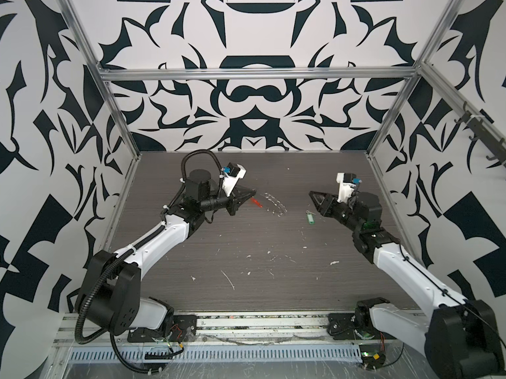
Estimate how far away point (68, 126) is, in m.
0.809
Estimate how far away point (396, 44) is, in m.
0.891
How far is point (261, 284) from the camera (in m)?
0.842
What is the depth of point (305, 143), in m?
1.255
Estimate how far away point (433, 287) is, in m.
0.468
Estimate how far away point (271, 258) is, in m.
0.898
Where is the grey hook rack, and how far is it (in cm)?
(481, 133), 66.1 cm
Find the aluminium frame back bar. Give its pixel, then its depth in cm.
(102, 74), 94.6 cm
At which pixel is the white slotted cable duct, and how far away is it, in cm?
(214, 354), 71.5 cm
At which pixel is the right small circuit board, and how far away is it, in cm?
(373, 356), 71.6 cm
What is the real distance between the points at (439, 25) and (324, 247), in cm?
85.4
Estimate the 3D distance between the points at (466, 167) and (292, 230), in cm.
58.1
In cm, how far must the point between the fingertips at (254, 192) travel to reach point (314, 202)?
19.3
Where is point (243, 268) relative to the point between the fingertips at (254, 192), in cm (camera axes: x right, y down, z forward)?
-3.6, 27.3, 8.7
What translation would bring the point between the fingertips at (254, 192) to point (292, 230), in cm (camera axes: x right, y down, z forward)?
15.7, 16.0, 18.5
